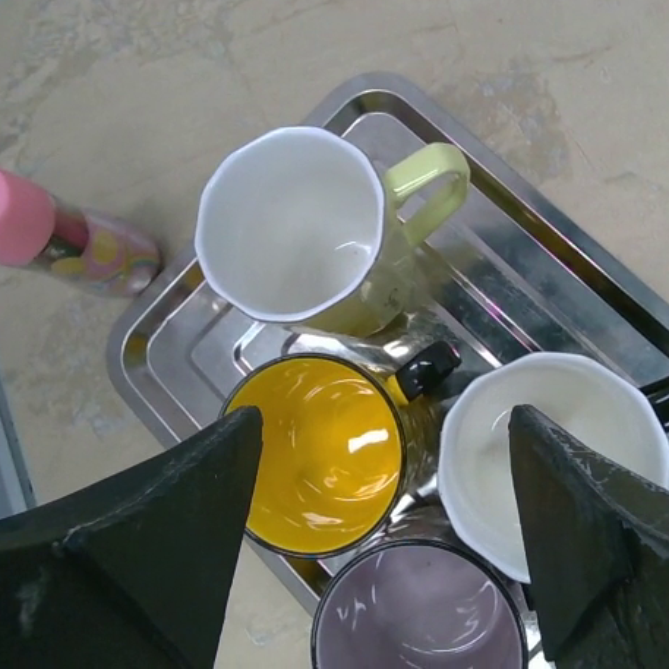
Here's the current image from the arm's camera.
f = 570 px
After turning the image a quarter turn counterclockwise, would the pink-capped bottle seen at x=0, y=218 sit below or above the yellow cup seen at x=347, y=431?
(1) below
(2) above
1
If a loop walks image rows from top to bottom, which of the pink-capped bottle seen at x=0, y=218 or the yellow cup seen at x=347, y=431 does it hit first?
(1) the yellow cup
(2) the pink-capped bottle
2
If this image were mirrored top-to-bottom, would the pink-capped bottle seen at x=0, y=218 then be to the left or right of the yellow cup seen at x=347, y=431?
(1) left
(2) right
1
